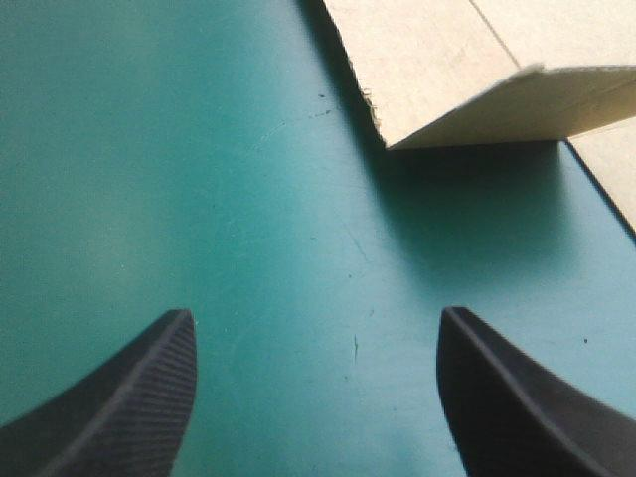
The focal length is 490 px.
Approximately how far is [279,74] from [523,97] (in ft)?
0.476

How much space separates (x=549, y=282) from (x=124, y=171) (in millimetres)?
196

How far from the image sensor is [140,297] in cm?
20.3

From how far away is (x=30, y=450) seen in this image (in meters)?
0.064

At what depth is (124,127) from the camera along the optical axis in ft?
0.832

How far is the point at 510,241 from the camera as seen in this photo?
207mm

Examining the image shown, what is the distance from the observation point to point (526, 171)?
225 mm

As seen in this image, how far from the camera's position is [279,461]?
0.168 meters

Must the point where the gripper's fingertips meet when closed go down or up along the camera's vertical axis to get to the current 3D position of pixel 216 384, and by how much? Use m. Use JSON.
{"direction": "down", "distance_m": 0.032}

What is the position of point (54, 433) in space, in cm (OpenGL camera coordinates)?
(-3.6, -3.0, -6.8)

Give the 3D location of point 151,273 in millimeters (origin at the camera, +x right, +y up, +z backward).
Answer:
(-69, -25, -209)

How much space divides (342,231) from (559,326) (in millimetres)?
92

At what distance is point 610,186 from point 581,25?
0.108 meters

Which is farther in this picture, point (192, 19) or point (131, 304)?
point (192, 19)

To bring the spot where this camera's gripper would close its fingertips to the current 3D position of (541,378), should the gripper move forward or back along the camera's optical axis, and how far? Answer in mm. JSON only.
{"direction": "back", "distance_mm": 36}

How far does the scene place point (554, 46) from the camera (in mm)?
265

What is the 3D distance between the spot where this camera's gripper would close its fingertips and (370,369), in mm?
70

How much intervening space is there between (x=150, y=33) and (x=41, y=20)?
71 mm

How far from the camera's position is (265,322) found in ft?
0.638

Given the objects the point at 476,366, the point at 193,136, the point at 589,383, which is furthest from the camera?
the point at 193,136

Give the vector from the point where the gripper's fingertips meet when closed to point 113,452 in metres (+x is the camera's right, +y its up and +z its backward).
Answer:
(-0.032, -0.005, 0.045)

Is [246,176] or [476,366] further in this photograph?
[246,176]

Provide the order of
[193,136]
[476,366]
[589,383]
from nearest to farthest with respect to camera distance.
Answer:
[476,366], [589,383], [193,136]

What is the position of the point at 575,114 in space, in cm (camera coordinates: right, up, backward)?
(9.7, 3.7, -18.5)

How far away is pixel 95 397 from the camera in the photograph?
0.258 feet

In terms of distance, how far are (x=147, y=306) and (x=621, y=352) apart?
0.594ft
